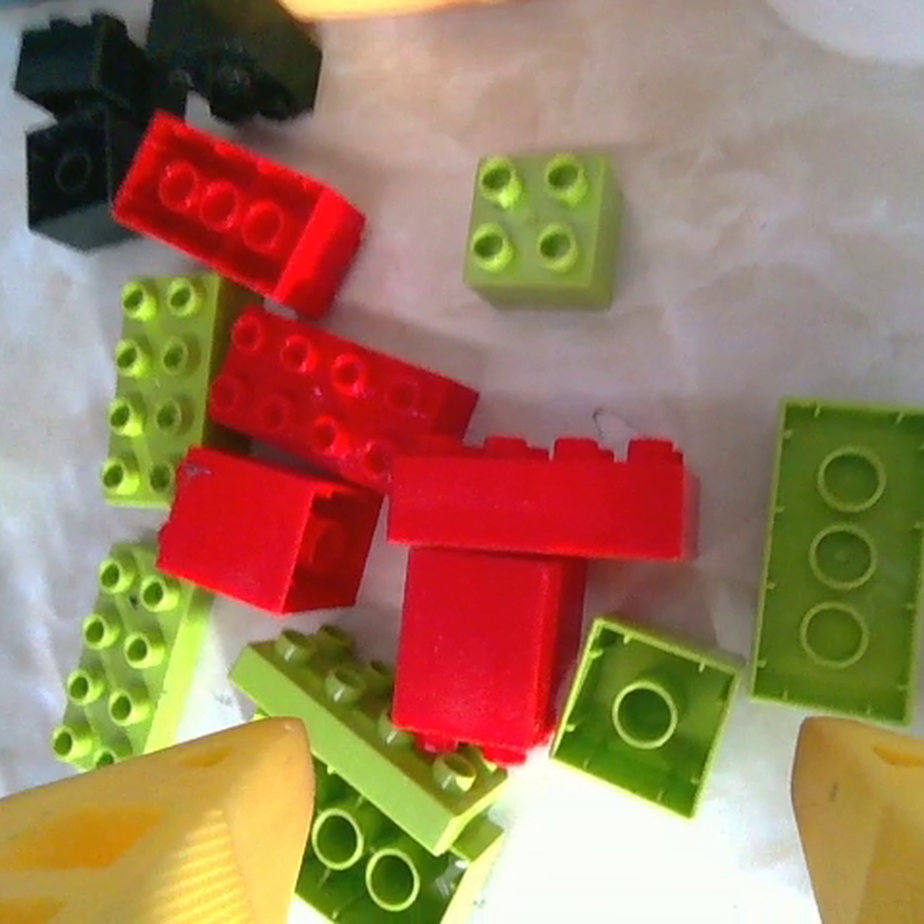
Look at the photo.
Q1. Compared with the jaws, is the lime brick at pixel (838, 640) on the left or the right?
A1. right

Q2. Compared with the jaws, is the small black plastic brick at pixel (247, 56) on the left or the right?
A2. left

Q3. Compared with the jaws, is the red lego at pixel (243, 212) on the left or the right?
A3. left

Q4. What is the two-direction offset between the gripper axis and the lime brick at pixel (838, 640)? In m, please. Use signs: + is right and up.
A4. 0.059, -0.026

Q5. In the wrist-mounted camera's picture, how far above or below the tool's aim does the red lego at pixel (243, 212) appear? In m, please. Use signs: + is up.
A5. 0.047

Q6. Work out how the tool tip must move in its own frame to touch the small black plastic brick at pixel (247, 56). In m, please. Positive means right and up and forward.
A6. -0.078, 0.084, 0.153

